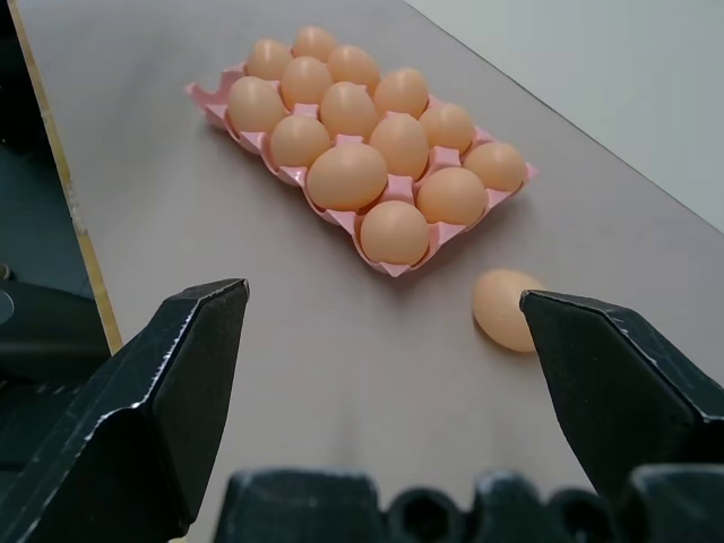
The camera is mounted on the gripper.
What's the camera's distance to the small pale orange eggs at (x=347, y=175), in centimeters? 25.3
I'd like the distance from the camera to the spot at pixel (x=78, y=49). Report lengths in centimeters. 41.9
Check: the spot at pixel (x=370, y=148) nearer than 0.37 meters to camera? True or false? True
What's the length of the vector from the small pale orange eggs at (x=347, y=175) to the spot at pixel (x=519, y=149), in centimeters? 17.0
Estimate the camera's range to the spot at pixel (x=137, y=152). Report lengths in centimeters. 33.1
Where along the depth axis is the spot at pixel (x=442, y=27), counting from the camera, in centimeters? 48.0
